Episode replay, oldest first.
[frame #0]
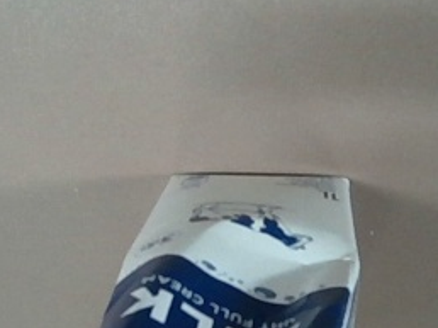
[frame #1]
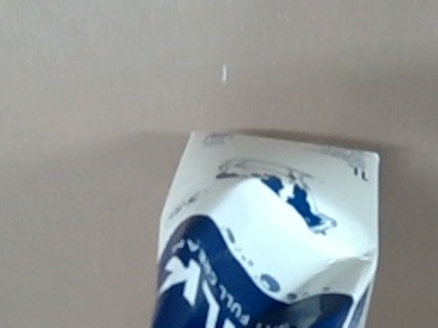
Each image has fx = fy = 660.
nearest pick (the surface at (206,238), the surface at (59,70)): surface at (206,238)
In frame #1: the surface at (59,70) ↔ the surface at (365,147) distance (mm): 144
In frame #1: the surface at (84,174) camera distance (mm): 321
